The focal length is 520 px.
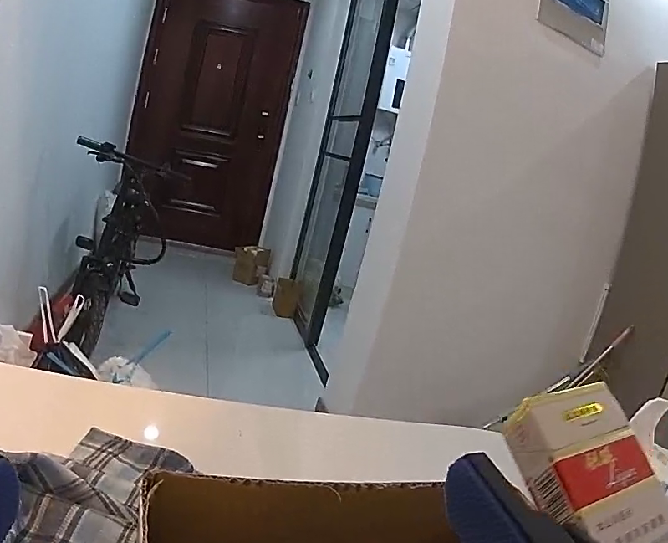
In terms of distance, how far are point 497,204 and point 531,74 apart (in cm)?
46.4

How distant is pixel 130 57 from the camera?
3088 millimetres

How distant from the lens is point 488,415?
1.882 m

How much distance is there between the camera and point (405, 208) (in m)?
1.626

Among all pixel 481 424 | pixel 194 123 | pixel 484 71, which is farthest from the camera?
pixel 194 123

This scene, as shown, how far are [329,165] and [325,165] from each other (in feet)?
0.288

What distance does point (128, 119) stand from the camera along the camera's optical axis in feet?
11.877

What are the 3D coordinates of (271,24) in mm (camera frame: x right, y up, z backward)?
(-425, 1980, -3772)

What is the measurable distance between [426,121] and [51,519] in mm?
1523

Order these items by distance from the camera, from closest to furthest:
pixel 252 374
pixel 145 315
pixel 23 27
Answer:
pixel 23 27 < pixel 252 374 < pixel 145 315

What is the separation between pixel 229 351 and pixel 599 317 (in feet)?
5.518

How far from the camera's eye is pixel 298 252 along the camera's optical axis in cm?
325.7

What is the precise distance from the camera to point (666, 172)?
1.623m

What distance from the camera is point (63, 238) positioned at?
7.479 feet

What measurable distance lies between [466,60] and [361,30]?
1.458 m

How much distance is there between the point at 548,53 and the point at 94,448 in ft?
5.804

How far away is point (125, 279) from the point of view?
2.706 m

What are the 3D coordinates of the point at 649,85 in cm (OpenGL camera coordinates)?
(130.0, 74.4, -168.9)

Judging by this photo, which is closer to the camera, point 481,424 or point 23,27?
point 23,27

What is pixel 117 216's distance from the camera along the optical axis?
86.27 inches

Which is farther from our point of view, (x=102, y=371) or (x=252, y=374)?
(x=252, y=374)

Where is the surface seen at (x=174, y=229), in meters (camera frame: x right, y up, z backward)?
(-1.279, 0.348, -4.010)

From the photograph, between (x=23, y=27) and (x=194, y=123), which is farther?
(x=194, y=123)
